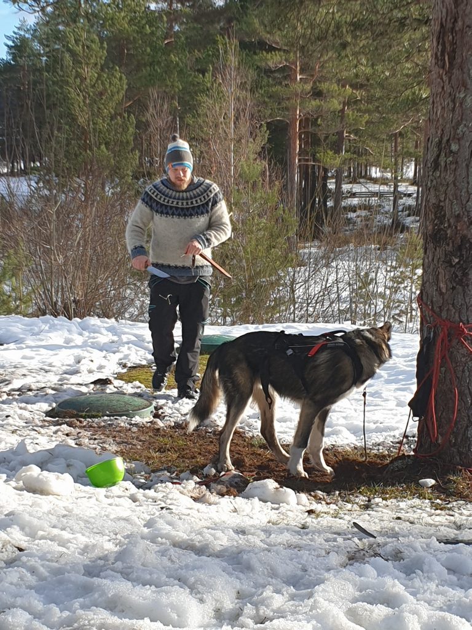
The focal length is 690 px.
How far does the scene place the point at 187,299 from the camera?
6.82 meters

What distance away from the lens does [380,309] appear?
59.7 ft

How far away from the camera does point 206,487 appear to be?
14.9 feet

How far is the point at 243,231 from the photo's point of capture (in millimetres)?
15711

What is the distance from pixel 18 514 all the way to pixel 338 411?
3782 millimetres

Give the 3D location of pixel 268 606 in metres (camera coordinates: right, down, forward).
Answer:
(0.13, 1.14, 2.69)

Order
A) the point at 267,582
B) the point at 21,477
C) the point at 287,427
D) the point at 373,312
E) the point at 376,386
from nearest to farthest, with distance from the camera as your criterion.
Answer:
the point at 267,582, the point at 21,477, the point at 287,427, the point at 376,386, the point at 373,312

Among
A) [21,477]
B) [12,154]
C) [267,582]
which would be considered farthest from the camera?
[12,154]

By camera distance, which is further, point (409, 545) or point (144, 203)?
point (144, 203)

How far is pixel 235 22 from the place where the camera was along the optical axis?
24891 millimetres

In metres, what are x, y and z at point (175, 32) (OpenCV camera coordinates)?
(-2.48, -11.55, 28.16)

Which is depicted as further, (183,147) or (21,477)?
(183,147)

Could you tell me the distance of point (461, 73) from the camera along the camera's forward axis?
441 cm

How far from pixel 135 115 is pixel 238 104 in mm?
12132

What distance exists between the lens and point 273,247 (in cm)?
1592

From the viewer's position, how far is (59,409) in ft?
20.3

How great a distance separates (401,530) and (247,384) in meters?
1.59

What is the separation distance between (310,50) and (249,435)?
6.93 metres

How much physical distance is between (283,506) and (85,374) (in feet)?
13.7

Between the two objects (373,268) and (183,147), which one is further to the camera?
(373,268)

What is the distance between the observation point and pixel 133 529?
3510 mm

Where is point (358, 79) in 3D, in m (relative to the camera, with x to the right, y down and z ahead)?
(4.60, -8.84, 25.77)

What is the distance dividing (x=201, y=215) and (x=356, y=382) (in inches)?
106
